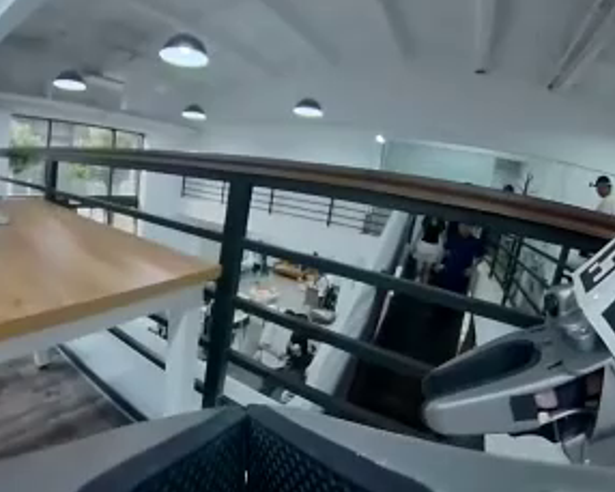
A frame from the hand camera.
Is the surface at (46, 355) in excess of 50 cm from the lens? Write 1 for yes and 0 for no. 1
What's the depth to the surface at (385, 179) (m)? 0.714 m
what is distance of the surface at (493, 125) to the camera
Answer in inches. 222.3 in
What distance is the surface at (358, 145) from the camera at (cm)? 659.5 cm
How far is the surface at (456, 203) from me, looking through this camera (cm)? 65.5 cm
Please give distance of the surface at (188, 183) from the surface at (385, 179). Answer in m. 8.133 m
